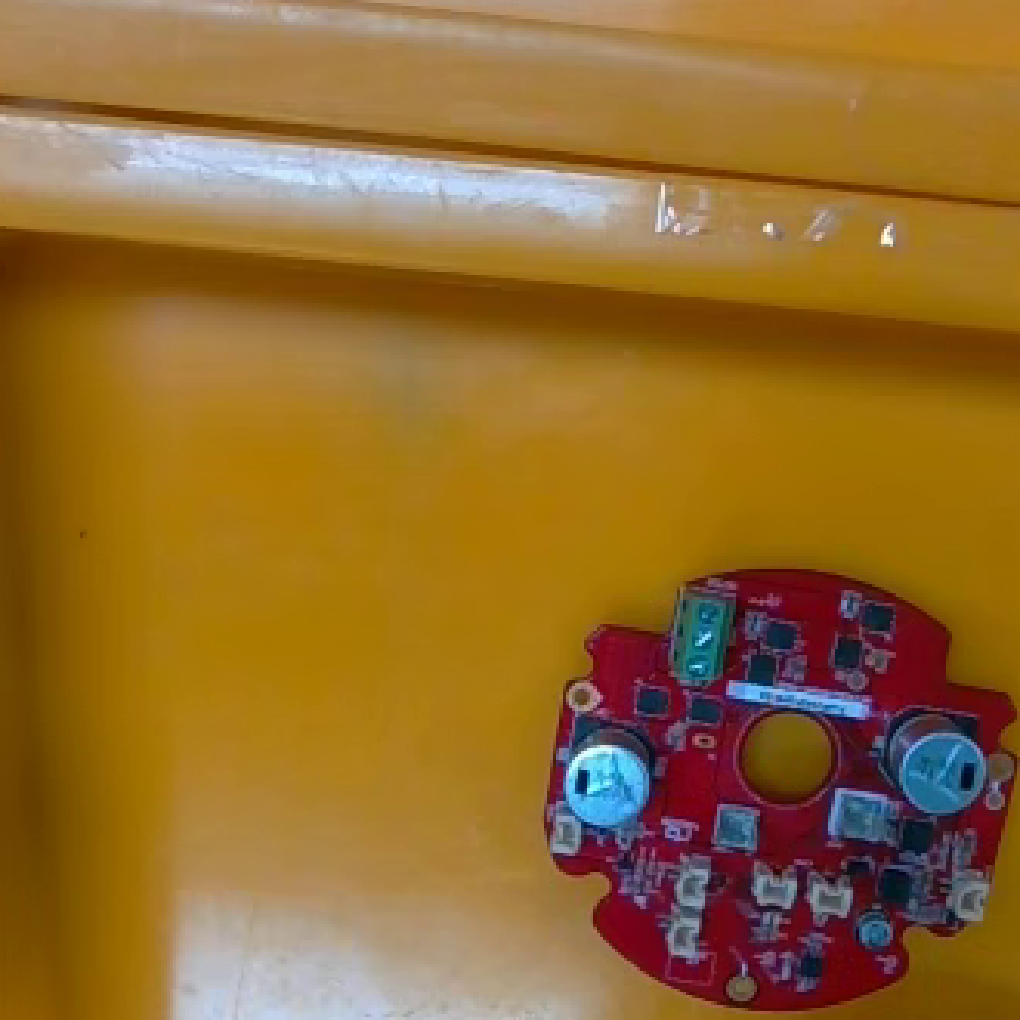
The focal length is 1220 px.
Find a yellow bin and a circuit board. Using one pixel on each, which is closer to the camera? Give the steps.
Yellow bin: pixel (357, 230), depth ≈ 16.0 cm
Circuit board: pixel (650, 771), depth ≈ 23.9 cm
Depths: 16.0 < 23.9
Closer: yellow bin
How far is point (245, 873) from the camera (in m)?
0.266
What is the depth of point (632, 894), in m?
0.250
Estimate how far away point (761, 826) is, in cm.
24.6
